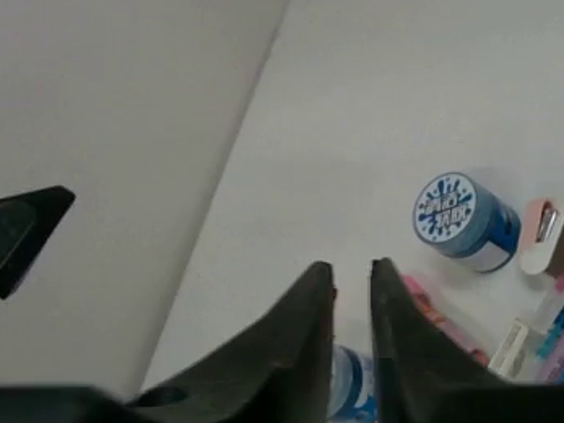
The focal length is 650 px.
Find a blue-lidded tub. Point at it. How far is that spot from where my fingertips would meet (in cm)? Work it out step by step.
Where the fingertips would meet: pixel (352, 273), depth ≈ 14.9 cm
Blue-lidded tub: pixel (460, 218), depth ≈ 49.4 cm
Ahead = object depth - fingertip depth = 49.4 - 14.9 = 34.5 cm
Right of the fingertips ≈ 7.1 cm
Down from the fingertips ≈ 0.3 cm
Total distance = sqrt(ahead^2 + right^2 + down^2) = sqrt(34.5^2 + 7.1^2 + 0.3^2) = 35.2 cm
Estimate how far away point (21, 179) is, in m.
0.719
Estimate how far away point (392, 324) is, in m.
0.102
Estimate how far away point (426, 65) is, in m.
0.699
